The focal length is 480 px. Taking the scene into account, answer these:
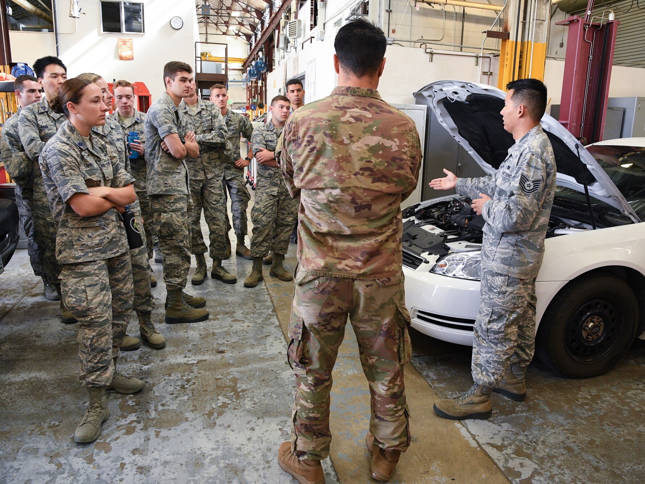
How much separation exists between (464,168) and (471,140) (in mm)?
2787

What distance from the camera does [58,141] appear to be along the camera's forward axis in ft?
7.56

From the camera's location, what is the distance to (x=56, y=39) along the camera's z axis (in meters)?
13.6

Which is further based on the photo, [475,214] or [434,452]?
[475,214]

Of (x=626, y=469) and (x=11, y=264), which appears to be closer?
(x=626, y=469)

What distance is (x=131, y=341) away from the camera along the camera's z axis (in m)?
3.28

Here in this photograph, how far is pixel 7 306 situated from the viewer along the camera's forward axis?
4.00 m

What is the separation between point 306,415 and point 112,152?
1745mm

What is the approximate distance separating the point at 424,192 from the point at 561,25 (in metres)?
3.70

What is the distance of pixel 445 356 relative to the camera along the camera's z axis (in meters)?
3.19

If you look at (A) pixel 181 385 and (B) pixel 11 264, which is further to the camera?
(B) pixel 11 264

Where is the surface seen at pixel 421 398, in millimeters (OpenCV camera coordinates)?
(564, 886, 2687)

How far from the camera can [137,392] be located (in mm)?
2737

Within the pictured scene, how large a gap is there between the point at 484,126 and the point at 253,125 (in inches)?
129

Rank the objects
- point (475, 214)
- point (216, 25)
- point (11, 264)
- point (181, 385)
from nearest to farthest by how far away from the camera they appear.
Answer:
point (181, 385)
point (475, 214)
point (11, 264)
point (216, 25)

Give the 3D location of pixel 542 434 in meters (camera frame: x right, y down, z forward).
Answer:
(1.10, 0.97, 2.37)

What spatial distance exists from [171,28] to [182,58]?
877mm

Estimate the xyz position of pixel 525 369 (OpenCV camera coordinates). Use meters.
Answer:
(1.17, 0.74, 2.72)

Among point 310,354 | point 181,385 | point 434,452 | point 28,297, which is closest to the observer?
point 310,354

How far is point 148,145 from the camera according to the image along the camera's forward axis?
3.77 meters

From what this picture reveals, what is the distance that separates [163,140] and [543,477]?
10.6 ft

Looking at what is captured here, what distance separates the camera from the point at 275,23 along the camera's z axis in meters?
13.9

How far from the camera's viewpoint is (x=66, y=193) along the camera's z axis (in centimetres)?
224
